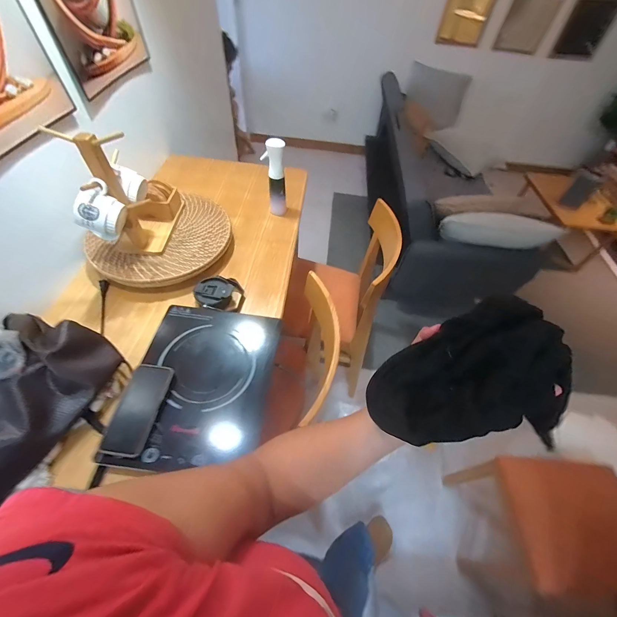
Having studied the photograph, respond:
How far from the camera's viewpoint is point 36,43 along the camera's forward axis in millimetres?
605

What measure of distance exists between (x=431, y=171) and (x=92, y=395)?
1966mm

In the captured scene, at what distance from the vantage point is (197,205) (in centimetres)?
91.1

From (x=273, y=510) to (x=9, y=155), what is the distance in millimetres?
817

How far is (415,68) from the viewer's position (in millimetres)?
2138

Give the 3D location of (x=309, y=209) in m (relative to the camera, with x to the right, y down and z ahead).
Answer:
(0.004, -0.674, 1.960)

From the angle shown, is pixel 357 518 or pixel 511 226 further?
pixel 511 226

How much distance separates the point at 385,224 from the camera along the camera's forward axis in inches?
39.57

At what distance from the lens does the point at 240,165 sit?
1.105 meters

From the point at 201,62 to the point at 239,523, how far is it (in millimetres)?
1772

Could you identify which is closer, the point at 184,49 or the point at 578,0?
the point at 184,49

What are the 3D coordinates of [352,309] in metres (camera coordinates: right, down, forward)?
(0.179, 0.002, 1.171)

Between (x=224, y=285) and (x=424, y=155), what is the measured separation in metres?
1.593

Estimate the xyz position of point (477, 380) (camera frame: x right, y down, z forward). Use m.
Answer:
(0.164, 0.070, 0.279)

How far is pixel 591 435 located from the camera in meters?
0.994

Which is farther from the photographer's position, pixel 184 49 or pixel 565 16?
pixel 565 16

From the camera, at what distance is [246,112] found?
239.0cm

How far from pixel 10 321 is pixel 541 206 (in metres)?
2.553

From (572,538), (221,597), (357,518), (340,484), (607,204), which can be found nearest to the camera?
(221,597)

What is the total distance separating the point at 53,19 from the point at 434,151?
178.8 centimetres

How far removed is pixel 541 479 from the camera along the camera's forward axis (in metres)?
0.804

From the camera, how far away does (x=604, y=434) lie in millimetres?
991

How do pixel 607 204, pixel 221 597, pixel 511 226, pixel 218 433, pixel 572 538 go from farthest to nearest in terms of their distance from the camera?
pixel 607 204 → pixel 511 226 → pixel 572 538 → pixel 218 433 → pixel 221 597
